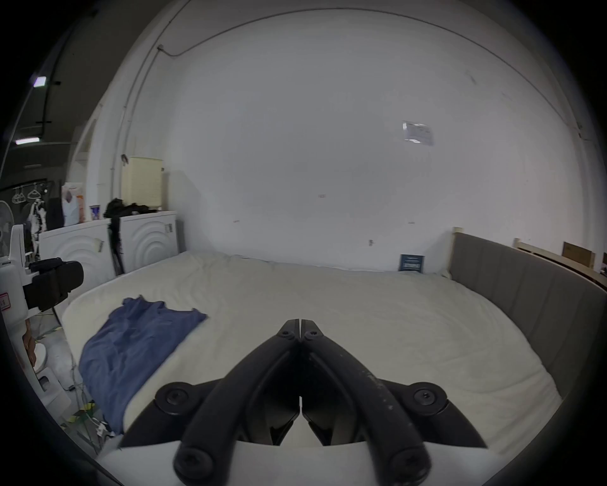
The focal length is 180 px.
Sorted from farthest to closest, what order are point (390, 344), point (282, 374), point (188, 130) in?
point (188, 130) > point (390, 344) > point (282, 374)

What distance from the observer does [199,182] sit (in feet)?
4.34

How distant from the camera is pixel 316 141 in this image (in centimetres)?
107.8

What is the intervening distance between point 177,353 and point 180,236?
1.46 meters

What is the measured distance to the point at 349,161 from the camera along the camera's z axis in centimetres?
106.2

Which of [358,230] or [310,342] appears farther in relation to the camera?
[358,230]

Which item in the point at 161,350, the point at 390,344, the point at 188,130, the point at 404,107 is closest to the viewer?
the point at 161,350

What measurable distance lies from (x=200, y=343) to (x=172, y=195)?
5.269 ft

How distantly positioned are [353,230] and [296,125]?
829 mm

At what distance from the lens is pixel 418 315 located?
22.13 inches

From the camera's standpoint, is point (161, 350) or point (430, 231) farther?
point (430, 231)

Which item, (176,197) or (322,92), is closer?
(322,92)

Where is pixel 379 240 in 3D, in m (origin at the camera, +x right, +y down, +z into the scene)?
(0.498, -0.022, 1.112)

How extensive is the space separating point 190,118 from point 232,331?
1877 mm

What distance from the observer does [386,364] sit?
1.209ft

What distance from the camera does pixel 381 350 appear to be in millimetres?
423

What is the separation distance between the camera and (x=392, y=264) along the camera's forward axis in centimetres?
111.9

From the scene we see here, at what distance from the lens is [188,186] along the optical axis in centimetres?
135.8

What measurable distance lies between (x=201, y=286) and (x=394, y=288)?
940 millimetres

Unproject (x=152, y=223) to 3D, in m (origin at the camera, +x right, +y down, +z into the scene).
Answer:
(-1.157, -0.156, 1.054)

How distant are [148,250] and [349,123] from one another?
1708mm

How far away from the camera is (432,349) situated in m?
0.38

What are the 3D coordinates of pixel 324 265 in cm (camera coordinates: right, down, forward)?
(14.3, 15.1, 121.8)
